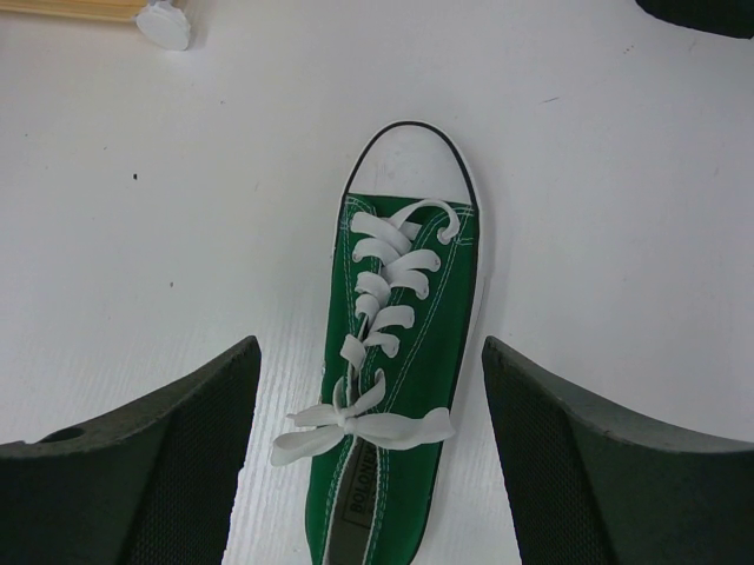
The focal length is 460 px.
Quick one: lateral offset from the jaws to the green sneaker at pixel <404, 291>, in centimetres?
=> right by 1.7 cm
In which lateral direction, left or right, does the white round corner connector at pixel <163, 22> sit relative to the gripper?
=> left
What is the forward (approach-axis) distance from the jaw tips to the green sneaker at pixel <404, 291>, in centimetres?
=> 6.6 cm
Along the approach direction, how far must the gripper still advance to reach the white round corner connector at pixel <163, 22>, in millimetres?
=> 274 mm
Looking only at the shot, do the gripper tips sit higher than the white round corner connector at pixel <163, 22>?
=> no
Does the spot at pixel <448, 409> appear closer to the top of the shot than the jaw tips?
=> no
